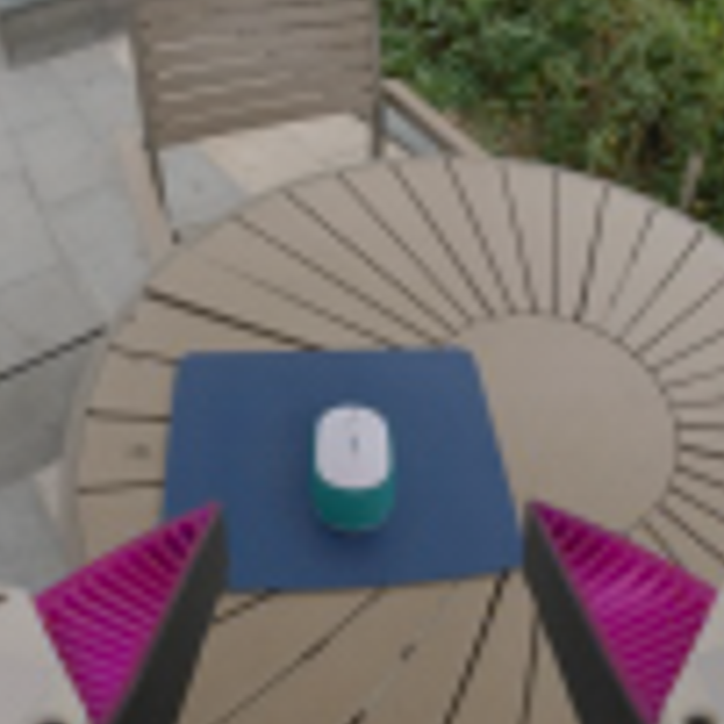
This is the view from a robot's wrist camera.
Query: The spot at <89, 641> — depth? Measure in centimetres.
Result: 10.2
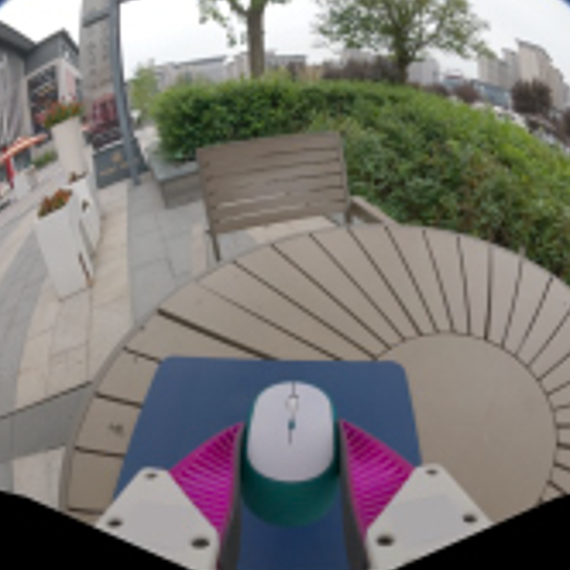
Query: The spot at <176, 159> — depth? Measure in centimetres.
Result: 284.1
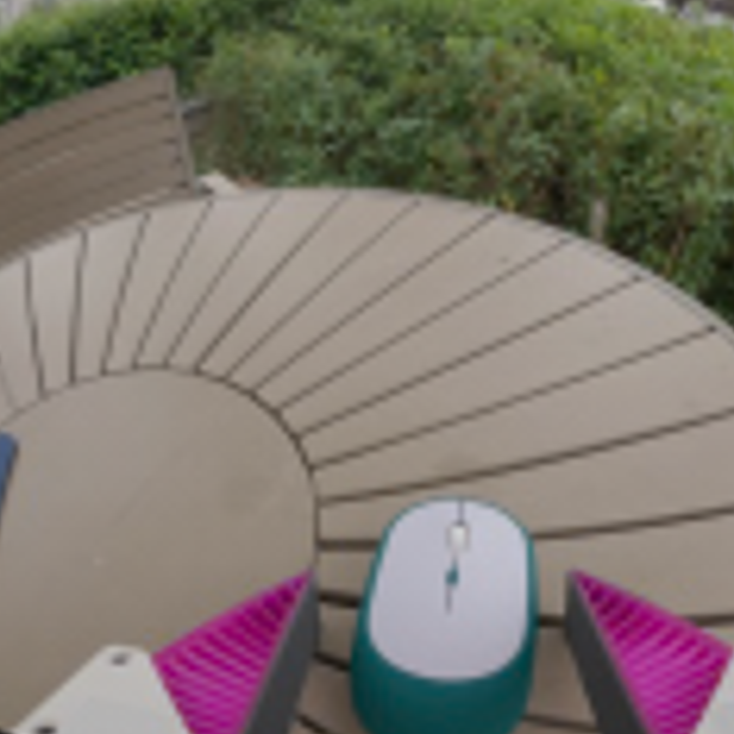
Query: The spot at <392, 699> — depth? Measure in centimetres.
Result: 14.2
